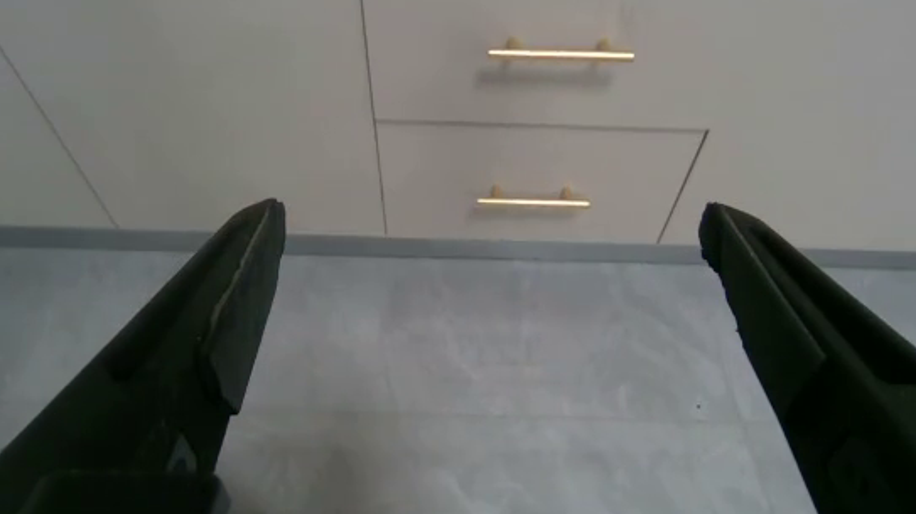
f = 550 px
**Question:** What is the longest measurement of the drawer at (621, 169) in inches? No need to be exact.
**Answer:** Measured end to end, the drawer at (621, 169) is approximately 15 inches.

**Question:** depth of the drawer at (621, 169)
[inches] No need to be exact.
**Answer:** The drawer at (621, 169) is at a depth of 28 inches.

